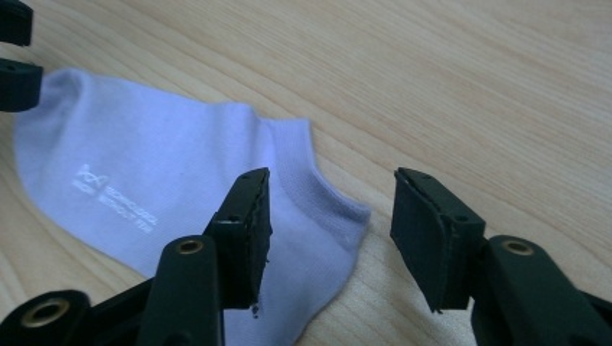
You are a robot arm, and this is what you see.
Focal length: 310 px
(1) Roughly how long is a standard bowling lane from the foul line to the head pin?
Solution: It is about 18.3 metres, or 60 feet, from the foul line to the head pin.
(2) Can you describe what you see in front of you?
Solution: A pale purple piece of fabric with a ribbed edge and some small white printing lies on a light wood-grain surface. Black gripper fingers reach in from the bottom of the view, and more dark parts show at the upper left. The surface to the right is clear.
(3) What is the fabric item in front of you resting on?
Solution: It is lying on a surface with a light wood grain.
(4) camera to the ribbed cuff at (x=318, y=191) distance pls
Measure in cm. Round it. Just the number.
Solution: 12
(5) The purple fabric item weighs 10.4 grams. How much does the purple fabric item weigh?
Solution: 10.4 grams
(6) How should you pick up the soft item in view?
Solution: Pinch a raised fold or edge of the cloth gently between your fingers, then lift slowly so it doesn't slip or snag.
